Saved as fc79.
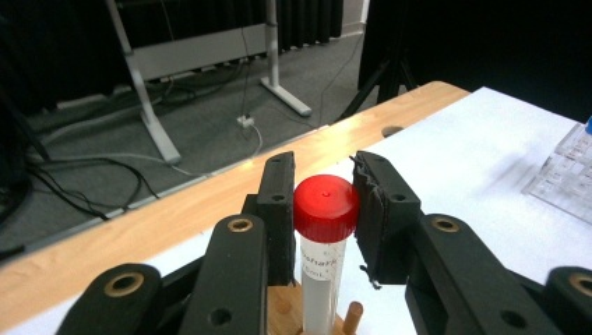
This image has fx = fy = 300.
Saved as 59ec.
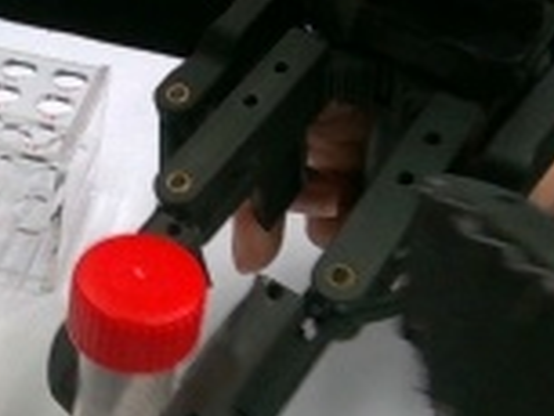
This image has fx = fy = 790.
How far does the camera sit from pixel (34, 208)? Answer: 31.3 cm.
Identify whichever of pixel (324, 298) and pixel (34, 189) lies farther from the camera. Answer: Pixel (34, 189).
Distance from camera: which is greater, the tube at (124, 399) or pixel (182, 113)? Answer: Pixel (182, 113).
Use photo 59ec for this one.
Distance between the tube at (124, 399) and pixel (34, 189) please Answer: 20.3 cm.
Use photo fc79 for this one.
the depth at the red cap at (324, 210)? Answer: 8.9 cm.
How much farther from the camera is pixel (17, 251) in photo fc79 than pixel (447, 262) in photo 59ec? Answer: 94.3 cm.
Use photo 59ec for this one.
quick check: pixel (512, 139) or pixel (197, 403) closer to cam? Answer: Pixel (197, 403).
